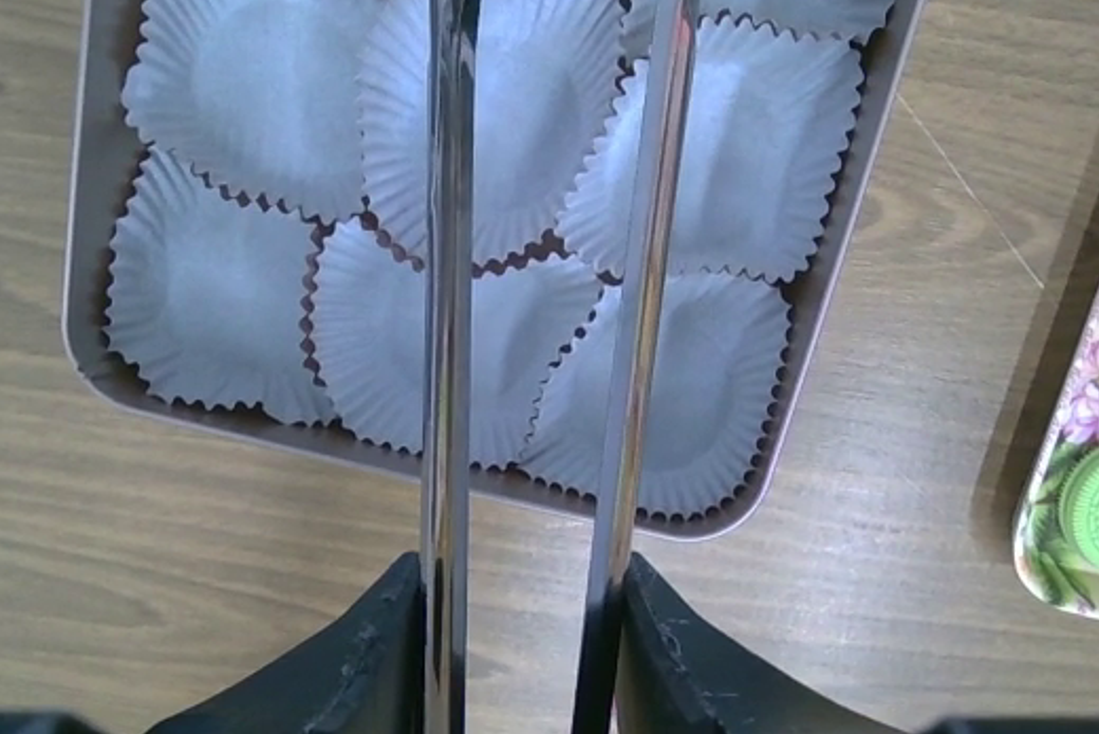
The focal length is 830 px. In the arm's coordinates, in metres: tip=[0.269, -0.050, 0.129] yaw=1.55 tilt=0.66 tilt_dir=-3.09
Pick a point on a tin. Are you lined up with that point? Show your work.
Tin: at (77, 214)
Where the gripper would land, going straight down: (543, 463)
Gap right in the image: about -0.112 m
Gap up in the image: about 0.068 m
Image right, in the arm's axes = (cos(yaw), sin(yaw)) = (cos(1.55), sin(1.55)) = (0.021, 1.000)
Image up, in the arm's axes = (-sin(yaw), cos(yaw)) = (-1.000, 0.021)
Move = gap right * image right + gap up * image up = -0.112 * (0.021, 1.000) + 0.068 * (-1.000, 0.021) = (-0.070, -0.111) m
Goal = tip + move = (0.269, -0.050) + (-0.070, -0.111) = (0.199, -0.161) m
Distance to move = sqrt((-0.070)^2 + (-0.111)^2) = 0.131 m
Lined up (within 0.02 m)? 0.131 >= 0.02, so no
